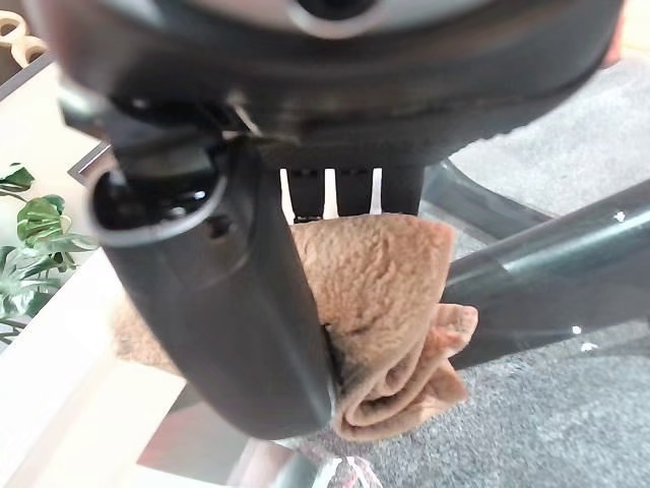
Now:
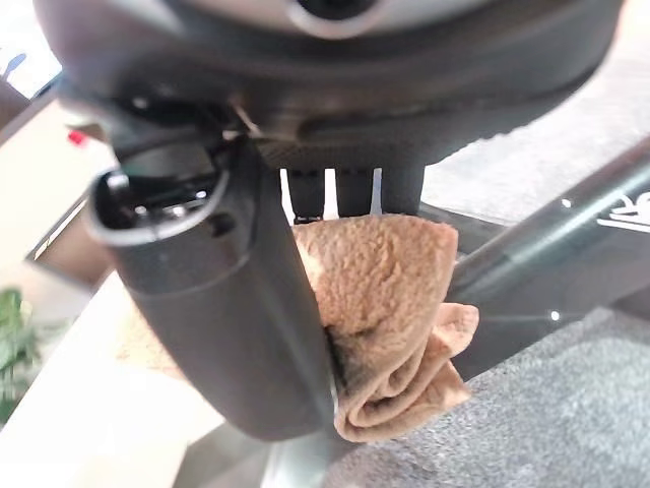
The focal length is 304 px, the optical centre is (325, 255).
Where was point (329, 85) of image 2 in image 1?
on the gripper
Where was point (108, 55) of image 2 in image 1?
on the gripper
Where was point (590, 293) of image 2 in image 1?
out of view
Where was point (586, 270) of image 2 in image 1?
out of view
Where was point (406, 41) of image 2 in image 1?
on the gripper
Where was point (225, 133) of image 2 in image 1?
on the gripper
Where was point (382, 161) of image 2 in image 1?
on the gripper
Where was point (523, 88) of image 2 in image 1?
on the gripper
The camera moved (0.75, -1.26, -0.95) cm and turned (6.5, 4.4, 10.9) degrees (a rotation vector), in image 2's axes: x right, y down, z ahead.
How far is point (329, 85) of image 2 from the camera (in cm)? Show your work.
Same point in image 1: it moves with the camera, so can't triangulate
Estimated depth ≈ 4.8 cm
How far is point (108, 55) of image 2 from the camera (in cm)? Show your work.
Same point in image 1: it moves with the camera, so can't triangulate
Estimated depth ≈ 4.3 cm
